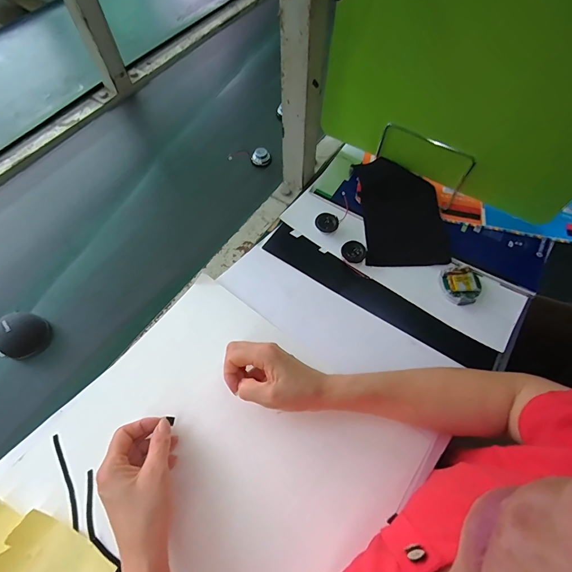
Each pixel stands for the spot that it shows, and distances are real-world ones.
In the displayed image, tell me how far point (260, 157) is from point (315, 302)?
30.3 cm

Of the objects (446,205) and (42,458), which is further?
(446,205)

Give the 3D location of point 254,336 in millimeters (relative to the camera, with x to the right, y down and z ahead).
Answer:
(-44, 71, 489)

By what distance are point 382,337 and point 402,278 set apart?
97 millimetres

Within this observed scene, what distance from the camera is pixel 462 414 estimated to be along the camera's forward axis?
390 mm

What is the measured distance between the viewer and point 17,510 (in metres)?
0.374

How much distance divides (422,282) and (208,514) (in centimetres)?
40.1

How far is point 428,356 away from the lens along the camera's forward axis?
0.464 m

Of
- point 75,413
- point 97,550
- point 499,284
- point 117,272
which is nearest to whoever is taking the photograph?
point 97,550

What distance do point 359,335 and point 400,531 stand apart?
23.5cm

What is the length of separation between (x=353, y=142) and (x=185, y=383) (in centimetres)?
53.4

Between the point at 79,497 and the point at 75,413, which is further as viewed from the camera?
the point at 75,413

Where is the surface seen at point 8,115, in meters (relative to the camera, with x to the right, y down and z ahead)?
(-0.556, -0.341, 0.695)

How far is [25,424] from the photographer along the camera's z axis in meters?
0.462

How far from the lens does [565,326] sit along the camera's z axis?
0.934 m

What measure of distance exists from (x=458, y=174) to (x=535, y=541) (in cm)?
58.1

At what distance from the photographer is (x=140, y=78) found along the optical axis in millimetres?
755

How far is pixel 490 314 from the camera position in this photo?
1.593ft

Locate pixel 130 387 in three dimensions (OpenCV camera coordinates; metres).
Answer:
(-0.202, 0.132, 0.452)

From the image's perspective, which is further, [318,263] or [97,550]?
[318,263]

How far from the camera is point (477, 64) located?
1.173 ft

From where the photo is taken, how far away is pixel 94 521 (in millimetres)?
374

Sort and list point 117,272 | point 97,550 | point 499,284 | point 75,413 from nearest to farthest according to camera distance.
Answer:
point 97,550 < point 75,413 < point 499,284 < point 117,272
